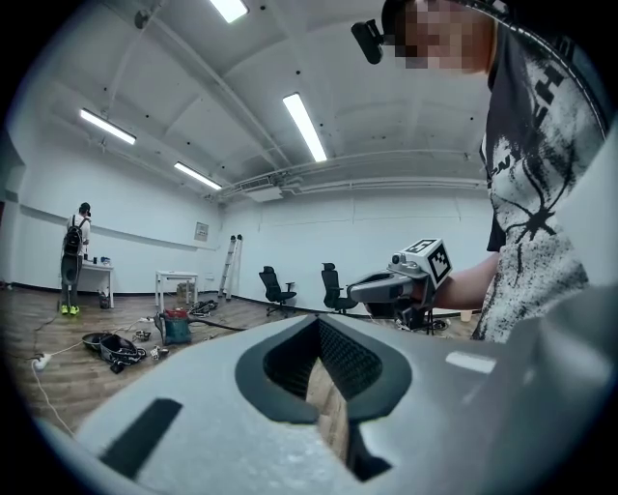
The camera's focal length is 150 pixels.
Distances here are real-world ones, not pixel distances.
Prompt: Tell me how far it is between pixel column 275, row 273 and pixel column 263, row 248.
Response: 75cm

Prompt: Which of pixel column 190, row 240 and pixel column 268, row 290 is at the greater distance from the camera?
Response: pixel column 190, row 240

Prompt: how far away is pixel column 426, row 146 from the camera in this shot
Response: 233cm

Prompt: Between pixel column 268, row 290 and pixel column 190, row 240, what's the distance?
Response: 286cm

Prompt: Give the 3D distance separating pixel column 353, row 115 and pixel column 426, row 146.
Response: 177cm

